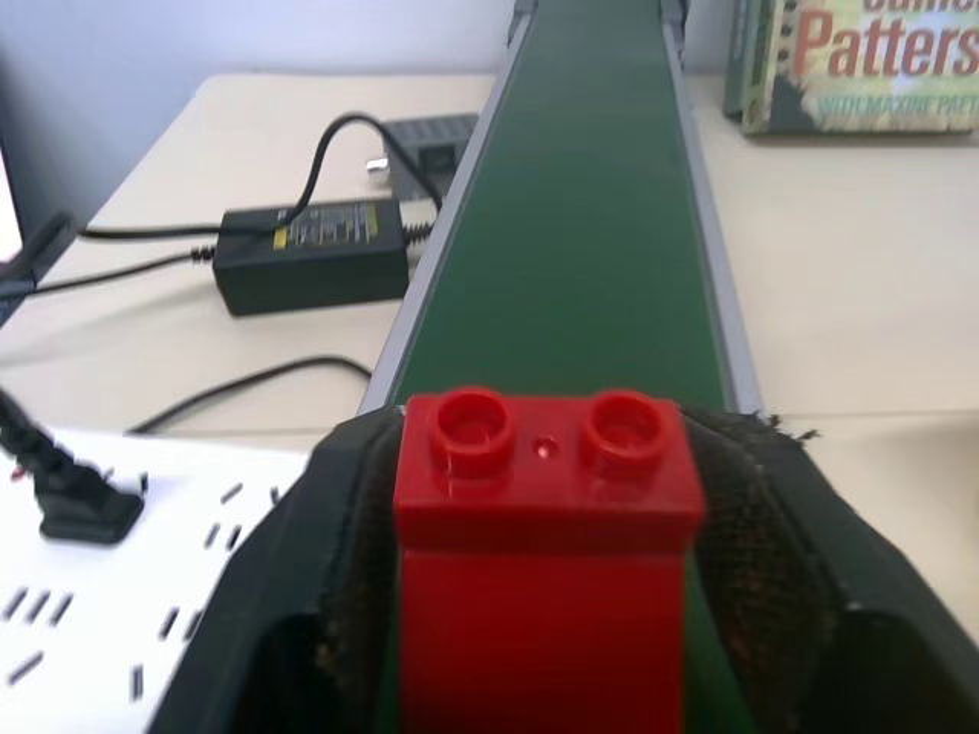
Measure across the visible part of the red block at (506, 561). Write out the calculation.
True size ≈ 3.6 cm
Opposite edges: (403, 561), (683, 561)
Size in the image = 683 − 403 = 280 px
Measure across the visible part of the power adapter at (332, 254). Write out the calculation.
True size ≈ 9.1 cm
Opposite edges: (213, 265), (406, 248)
Size in the image = √((406 − 213)² + (265 − 248)²) = 194 px
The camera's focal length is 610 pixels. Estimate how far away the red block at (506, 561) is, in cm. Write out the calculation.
Distance from the camera = focal length × true size / size in the image = 610 × 3.6 / 280 = 7.8 cm
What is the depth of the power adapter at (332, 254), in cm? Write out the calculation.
Distance from the camera = focal length × true size / size in the image = 610 × 9.1 / 194 = 28.6 cm
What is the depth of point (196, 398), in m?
0.257
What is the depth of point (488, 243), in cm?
20.0
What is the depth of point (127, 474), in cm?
19.7
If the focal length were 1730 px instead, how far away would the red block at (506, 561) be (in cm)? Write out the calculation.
Distance from the camera = focal length × true size / size in the image = 1730 × 3.6 / 280 = 22.2 cm
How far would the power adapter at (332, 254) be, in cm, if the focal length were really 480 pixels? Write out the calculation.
Distance from the camera = focal length × true size / size in the image = 480 × 9.1 / 194 = 22.5 cm
